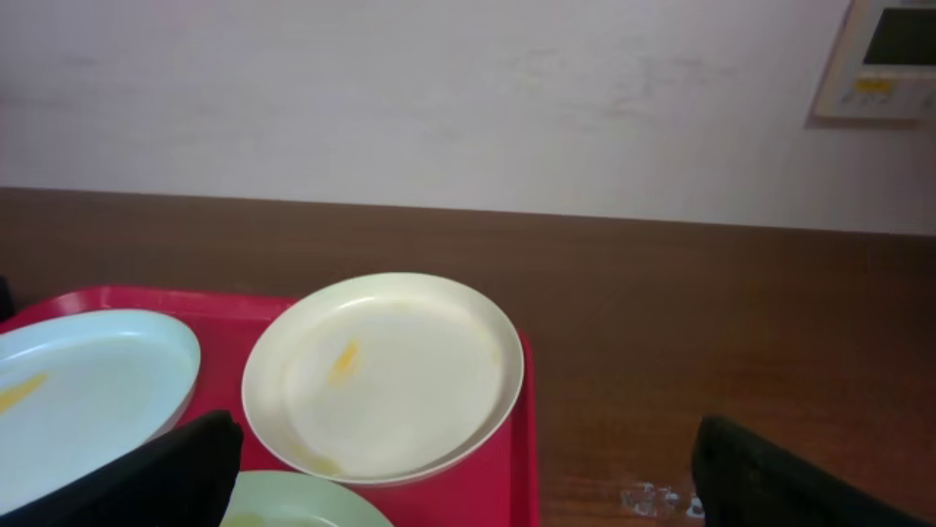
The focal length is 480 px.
**Question:** how far forward along the gripper's axis is the cream plate at (x=383, y=375) relative to the finger tips
(A) 20.2 cm
(B) 10.2 cm
**Answer:** A

**Question:** sideways offset the cream plate at (x=383, y=375) vs gripper
(A) right 5.8 cm
(B) left 5.8 cm
**Answer:** B

